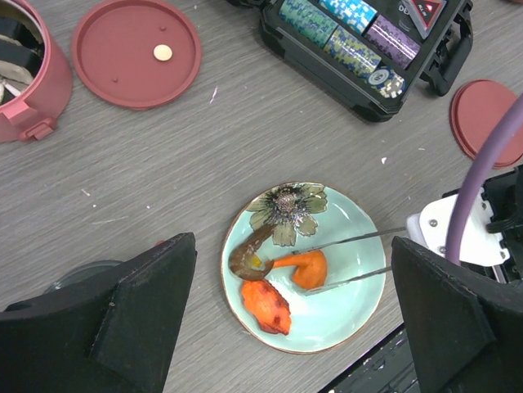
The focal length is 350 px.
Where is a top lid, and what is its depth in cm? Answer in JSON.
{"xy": [136, 40], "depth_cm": 42.6}
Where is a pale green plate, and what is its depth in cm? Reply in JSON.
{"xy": [330, 314], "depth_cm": 42.2}
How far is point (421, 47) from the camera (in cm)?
47.5
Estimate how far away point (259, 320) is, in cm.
38.5
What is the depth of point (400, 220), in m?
0.479
